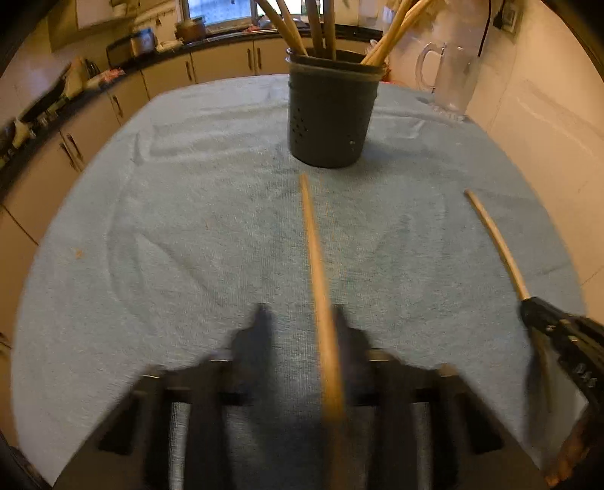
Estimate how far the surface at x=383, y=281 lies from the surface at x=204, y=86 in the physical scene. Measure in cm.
50.1 centimetres
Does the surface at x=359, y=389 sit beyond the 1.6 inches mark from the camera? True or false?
true
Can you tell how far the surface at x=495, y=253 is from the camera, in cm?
15.4 centimetres
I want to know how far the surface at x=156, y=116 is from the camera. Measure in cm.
29.4 centimetres
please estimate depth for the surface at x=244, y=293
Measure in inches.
5.3 inches
